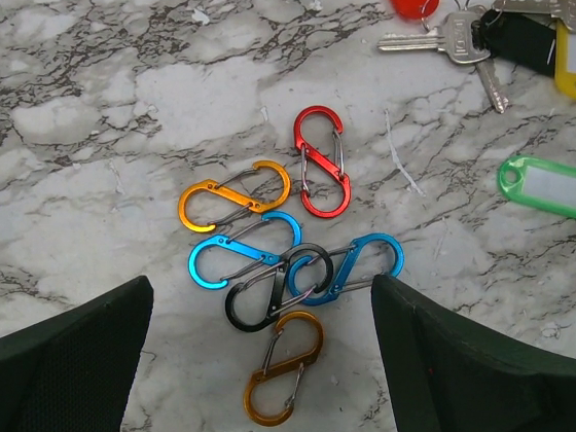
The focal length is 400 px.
How far left or right should I steer the arm to line up with the red-tagged key seen at (411, 2)? (in mm) No need to be exact. Number only. Positive means right. Answer: 69
How far is the green-tagged key seen at (571, 192) laterally from where the fingertips are? (in mm) No need to be exact. Number only. Positive means right. Answer: 139
Is the red clip seen at (309, 152) left or right of the robot hand? Answer: right
How far away along the pointing direction is the red clip seen at (309, 152) from the gripper fingertips? (in mm) No need to be exact. Number only. Answer: 62
Does the TCP fall short of the green-tagged key seen at (571, 192) after 32 mm along its heading? Answer: yes
